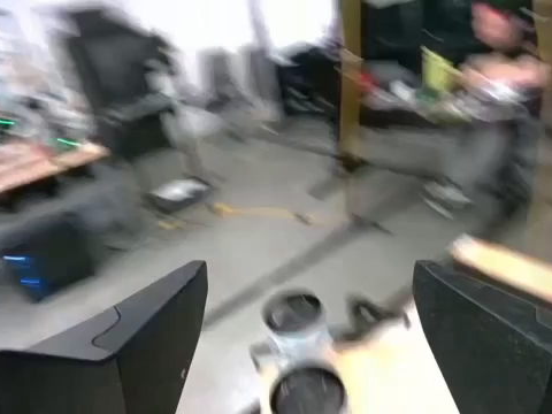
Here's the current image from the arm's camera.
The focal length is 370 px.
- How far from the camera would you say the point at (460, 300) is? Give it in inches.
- 3.2 in.
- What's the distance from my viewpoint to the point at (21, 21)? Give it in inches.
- 115.3 in.
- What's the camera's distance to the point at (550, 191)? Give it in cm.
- 242.0 cm.
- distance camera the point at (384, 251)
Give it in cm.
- 226.2 cm.
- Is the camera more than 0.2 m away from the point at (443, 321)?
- No.
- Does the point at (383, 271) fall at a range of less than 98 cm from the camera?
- No.
